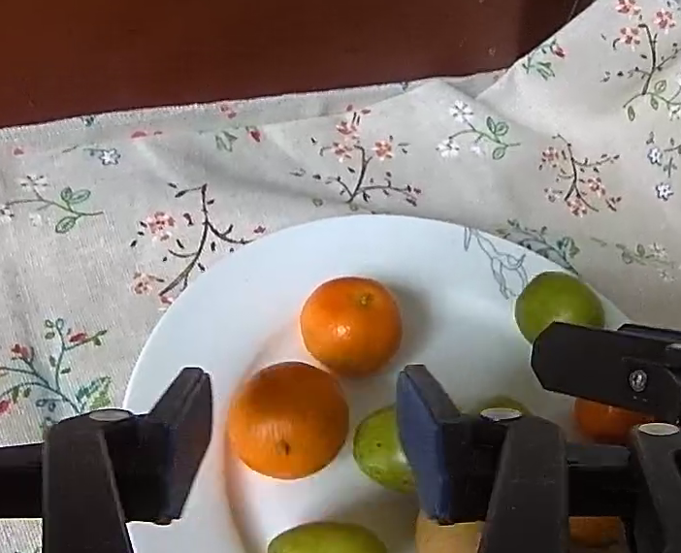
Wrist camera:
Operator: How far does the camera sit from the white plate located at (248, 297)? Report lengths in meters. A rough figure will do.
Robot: 0.24m from the camera.
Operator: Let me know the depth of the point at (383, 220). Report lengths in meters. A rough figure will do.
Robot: It's 0.28m away.
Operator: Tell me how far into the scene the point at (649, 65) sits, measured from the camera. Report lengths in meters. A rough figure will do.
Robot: 0.33m, roughly.
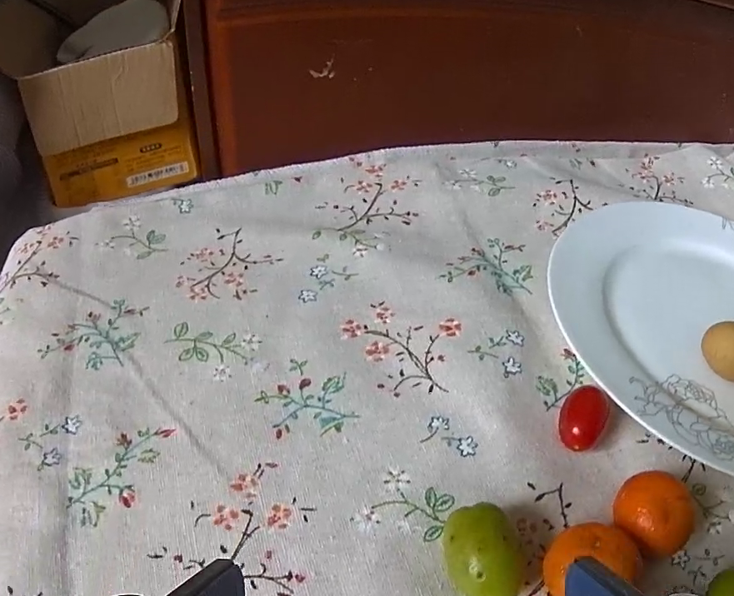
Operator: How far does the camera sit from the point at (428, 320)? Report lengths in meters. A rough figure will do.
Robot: 0.29m from the camera.
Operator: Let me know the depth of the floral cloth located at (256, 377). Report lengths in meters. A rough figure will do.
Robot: It's 0.27m away.
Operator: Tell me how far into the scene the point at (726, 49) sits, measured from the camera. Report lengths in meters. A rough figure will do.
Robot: 0.38m, roughly.
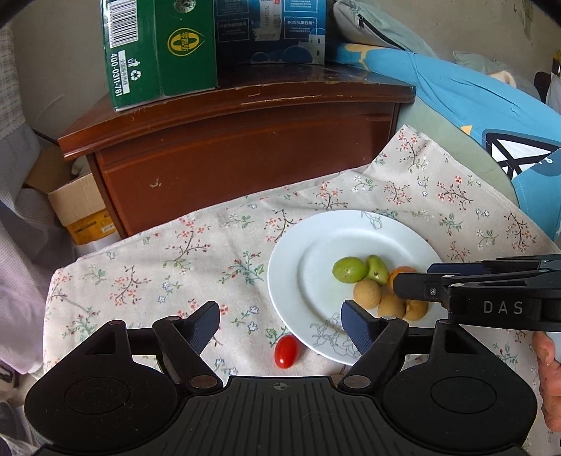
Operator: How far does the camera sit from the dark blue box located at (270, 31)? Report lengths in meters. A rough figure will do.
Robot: 0.39m from the camera.
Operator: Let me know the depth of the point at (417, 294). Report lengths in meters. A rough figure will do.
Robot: It's 0.16m away.
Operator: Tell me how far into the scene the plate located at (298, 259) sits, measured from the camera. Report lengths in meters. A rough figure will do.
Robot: 0.29m, roughly.
